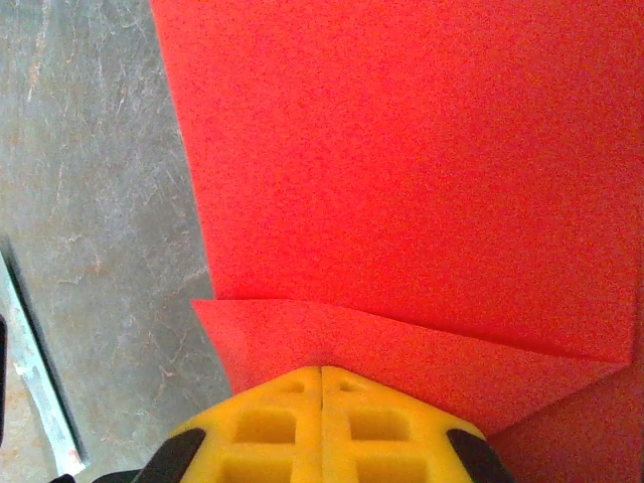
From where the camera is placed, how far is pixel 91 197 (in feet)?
0.580

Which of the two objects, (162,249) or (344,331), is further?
(162,249)

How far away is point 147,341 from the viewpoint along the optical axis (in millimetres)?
166

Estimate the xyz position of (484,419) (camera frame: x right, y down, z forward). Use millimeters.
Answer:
(26, 30, 65)

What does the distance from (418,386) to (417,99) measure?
2.00 inches

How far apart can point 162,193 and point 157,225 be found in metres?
0.014

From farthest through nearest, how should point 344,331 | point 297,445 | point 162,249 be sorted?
point 162,249 → point 344,331 → point 297,445

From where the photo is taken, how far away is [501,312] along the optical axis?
60 millimetres

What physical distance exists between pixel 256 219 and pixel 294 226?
13 millimetres

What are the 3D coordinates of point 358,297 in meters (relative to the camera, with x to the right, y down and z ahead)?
(0.007, 0.012, 0.079)

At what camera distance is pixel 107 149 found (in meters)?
0.153

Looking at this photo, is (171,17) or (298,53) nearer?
(298,53)

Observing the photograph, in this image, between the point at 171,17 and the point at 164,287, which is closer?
the point at 171,17

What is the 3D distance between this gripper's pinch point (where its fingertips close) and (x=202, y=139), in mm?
69

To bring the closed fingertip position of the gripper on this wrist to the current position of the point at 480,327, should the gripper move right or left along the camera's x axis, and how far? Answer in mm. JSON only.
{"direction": "right", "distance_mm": 24}

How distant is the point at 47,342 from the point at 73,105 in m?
0.236

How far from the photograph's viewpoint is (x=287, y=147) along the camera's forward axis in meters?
0.082

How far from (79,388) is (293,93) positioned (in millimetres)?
287

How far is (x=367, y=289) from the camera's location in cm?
7.7

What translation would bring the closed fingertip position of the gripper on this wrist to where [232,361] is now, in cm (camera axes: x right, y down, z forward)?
(-2.8, 0.1, 2.2)

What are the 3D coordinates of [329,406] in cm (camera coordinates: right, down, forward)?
(0.1, 3.0, 7.1)

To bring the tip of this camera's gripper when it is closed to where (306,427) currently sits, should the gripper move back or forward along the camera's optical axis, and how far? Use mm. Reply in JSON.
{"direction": "back", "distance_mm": 29}

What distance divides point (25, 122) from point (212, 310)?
0.199 metres

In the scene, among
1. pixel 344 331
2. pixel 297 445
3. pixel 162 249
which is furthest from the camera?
pixel 162 249

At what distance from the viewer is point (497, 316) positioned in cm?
6.1

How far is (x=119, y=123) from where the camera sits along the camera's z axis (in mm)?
141

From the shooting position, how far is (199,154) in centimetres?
10.4
